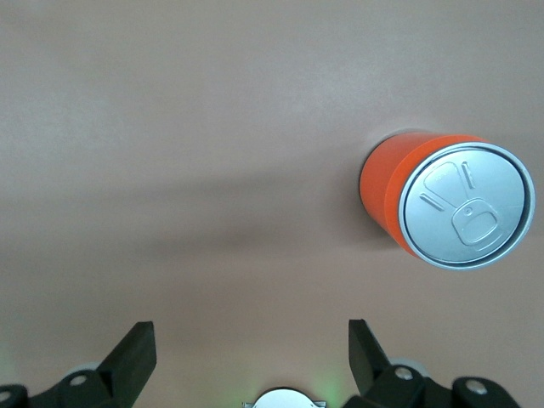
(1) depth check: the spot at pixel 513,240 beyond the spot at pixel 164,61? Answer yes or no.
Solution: no
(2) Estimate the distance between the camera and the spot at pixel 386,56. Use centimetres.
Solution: I'd estimate 55.6 cm.
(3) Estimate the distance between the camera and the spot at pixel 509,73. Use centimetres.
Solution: The spot at pixel 509,73 sits about 55.1 cm away.
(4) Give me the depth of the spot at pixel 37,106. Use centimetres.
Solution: It's roughly 60.9 cm from the lens.
